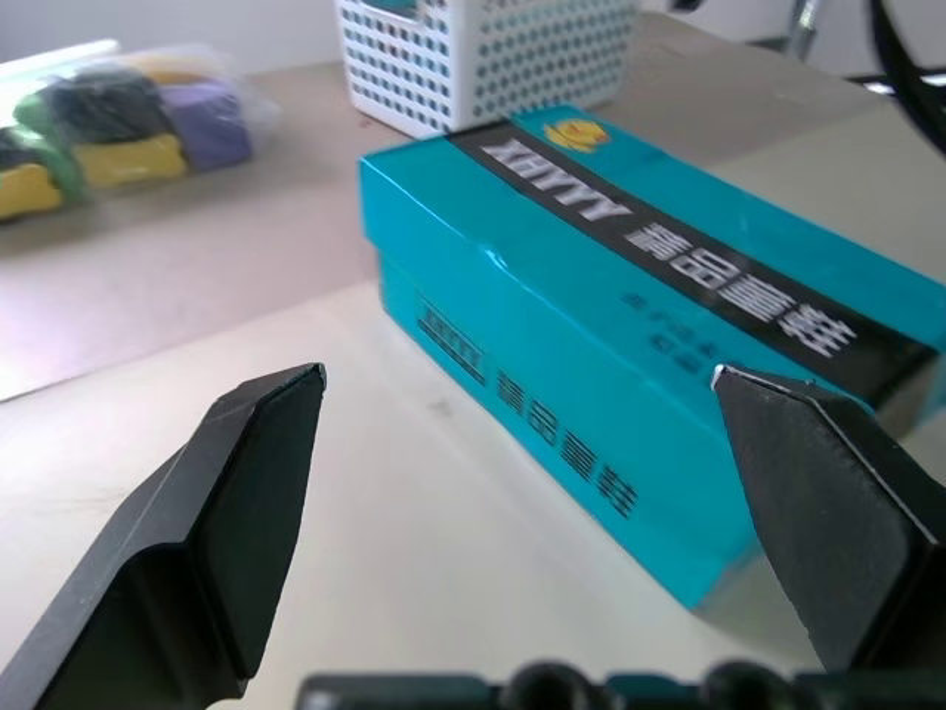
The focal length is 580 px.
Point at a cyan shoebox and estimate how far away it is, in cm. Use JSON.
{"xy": [577, 272], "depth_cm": 18.4}
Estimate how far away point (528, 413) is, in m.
0.212
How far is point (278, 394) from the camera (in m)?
0.084
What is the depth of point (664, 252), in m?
0.194
